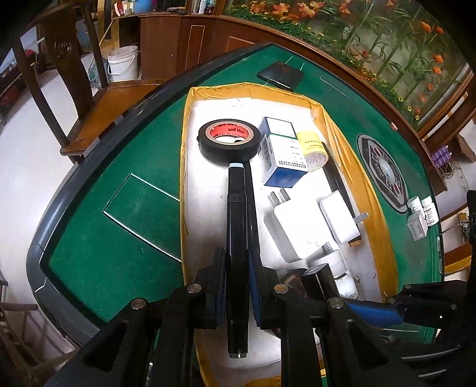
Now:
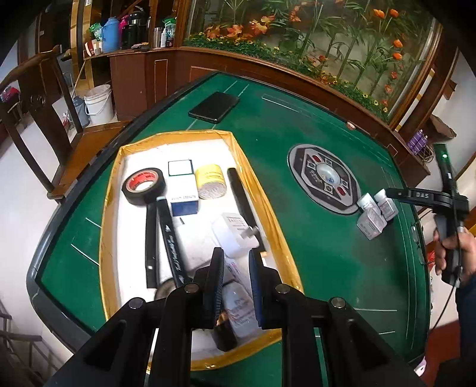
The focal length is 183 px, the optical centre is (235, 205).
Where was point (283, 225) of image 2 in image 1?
hidden
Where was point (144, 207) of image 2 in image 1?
[226, 167]
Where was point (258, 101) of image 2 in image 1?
[318, 81]
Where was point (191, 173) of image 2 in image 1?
[294, 137]
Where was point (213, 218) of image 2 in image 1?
[309, 195]
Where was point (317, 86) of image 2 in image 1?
[356, 79]
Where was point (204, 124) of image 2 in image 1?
hidden
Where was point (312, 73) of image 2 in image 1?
[353, 65]
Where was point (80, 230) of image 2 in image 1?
[119, 191]
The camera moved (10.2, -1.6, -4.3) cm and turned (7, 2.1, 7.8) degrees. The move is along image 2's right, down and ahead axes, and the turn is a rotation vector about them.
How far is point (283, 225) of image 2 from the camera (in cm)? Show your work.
Match in image 1: hidden, so can't triangulate
Depth: about 25.6 cm
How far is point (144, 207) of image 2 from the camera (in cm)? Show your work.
Match in image 1: (226, 167)
Lens distortion: too large to triangulate
Depth: about 22.0 cm
